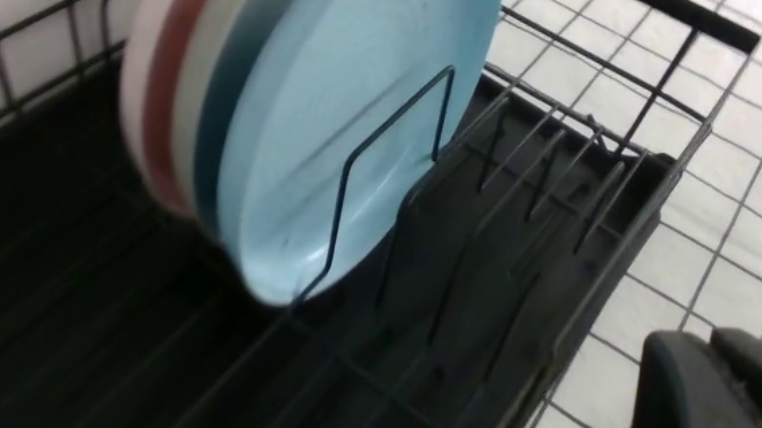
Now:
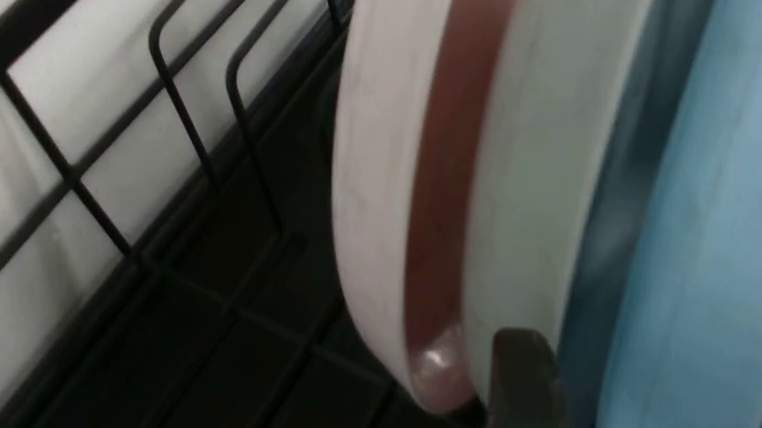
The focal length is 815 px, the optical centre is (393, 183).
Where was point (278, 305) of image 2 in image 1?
[101, 167]
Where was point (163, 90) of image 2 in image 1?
[64, 8]
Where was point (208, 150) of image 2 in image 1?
[84, 59]
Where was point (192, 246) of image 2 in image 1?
[55, 116]
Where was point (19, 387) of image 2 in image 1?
out of view
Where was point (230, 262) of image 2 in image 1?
[77, 132]
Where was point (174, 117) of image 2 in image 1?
[66, 29]
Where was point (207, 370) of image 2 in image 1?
[41, 192]
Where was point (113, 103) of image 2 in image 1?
[32, 5]
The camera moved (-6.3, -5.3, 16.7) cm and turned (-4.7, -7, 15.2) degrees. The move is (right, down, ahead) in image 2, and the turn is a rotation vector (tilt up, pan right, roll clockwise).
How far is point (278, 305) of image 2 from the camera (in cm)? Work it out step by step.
Same point in image 1: (101, 167)
Lens distortion: small
Corrected for the turn = (101, 167) rotated by (4.7, 7, -15.2) degrees = (205, 164)
Shift in y = 164 − 305 = -141 px
Pixels from centre = 164 − 183 = -19 px
Depth = (focal length × move down − pixels from centre × move ahead) / shift = (815 × (-5.3) − (-19) × 16.7) / (-141) = (-4319.5 − (-317.3)) / (-141) = -4002.2 / (-141) = 28.4 cm
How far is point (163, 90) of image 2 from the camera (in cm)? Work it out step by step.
Same point in image 1: (64, 8)
Lens distortion: small
Corrected for the turn = (64, 8) rotated by (4.7, 7, -15.2) degrees = (128, 25)
Shift in y = 25 − 90 = -65 px
Pixels from centre = 25 − 183 = -158 px
Depth = (focal length × move down − pixels from centre × move ahead) / shift = (815 × (-5.3) − (-158) × 16.7) / (-65) = (-4319.5 − (-2638.6)) / (-65) = -1680.9 / (-65) = 25.9 cm
